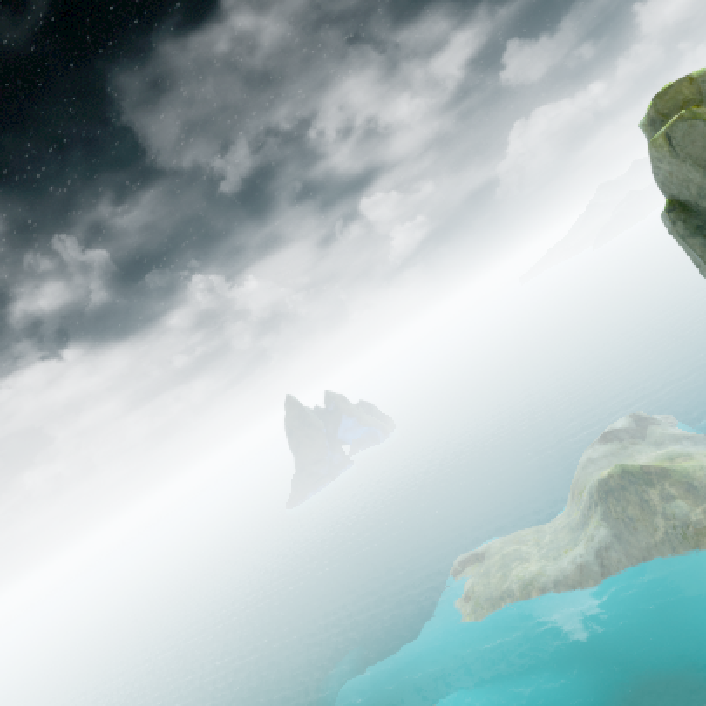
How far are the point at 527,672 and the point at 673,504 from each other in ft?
67.4

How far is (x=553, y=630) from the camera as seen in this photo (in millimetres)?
58258

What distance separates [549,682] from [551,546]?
17616 mm

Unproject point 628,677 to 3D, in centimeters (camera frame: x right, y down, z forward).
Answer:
(2209, 2633, 5091)

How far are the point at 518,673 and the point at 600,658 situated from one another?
737 cm

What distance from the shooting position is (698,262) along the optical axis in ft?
62.5

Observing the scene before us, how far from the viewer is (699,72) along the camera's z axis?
56.0 feet

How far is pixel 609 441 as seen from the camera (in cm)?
7510

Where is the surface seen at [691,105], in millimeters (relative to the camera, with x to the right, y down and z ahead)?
(9575, -7200, 16778)

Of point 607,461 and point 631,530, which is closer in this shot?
point 631,530

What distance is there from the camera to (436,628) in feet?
221

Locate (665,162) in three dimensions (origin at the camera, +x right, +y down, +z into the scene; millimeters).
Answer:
(8959, -5634, 17075)

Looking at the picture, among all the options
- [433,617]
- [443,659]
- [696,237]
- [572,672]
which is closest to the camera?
[696,237]

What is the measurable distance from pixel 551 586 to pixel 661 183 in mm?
52860

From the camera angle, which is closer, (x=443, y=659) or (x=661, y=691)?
(x=661, y=691)

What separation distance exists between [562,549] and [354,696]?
29.4 m

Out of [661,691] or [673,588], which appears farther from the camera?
[673,588]

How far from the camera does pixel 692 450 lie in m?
67.8

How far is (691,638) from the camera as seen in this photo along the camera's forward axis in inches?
1953

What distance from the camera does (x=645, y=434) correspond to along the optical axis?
7449cm

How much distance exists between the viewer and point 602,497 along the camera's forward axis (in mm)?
61310

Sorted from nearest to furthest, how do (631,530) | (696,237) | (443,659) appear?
(696,237), (631,530), (443,659)

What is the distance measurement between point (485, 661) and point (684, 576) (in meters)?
20.2
